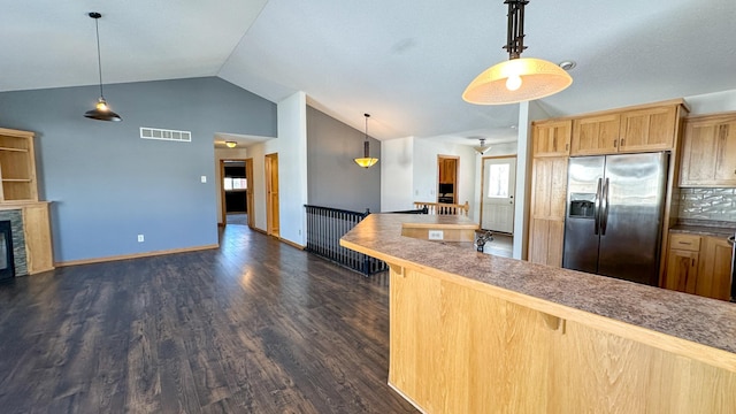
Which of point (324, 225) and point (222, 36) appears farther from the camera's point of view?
point (324, 225)

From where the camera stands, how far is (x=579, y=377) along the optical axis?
3.80ft

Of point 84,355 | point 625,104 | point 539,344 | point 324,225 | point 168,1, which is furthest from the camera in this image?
point 324,225

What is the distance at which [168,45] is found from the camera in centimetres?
402

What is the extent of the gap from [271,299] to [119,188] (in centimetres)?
371

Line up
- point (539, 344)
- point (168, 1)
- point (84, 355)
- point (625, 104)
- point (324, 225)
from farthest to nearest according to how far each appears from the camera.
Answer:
1. point (324, 225)
2. point (625, 104)
3. point (168, 1)
4. point (84, 355)
5. point (539, 344)

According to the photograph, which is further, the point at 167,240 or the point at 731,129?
the point at 167,240

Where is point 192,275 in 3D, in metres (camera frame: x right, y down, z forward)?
(-2.47, 0.97, 4.36)

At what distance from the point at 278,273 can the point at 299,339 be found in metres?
1.96

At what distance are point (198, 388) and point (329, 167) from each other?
5382 mm

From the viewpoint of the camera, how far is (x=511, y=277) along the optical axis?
1213 mm

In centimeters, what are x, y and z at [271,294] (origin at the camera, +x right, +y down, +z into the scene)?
(-112, 103, 362)

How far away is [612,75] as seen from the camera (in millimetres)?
3314

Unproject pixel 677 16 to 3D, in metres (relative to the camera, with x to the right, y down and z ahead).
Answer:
(2.50, -1.54, 2.50)

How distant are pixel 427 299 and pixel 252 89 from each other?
5.85m

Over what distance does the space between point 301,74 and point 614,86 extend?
4.24 meters

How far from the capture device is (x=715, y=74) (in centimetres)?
310

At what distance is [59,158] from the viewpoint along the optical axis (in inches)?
183

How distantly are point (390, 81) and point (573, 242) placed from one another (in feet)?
10.8

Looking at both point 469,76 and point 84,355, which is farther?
point 469,76

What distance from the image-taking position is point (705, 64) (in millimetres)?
2982

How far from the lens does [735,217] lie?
11.2 ft

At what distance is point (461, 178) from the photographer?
26.0ft
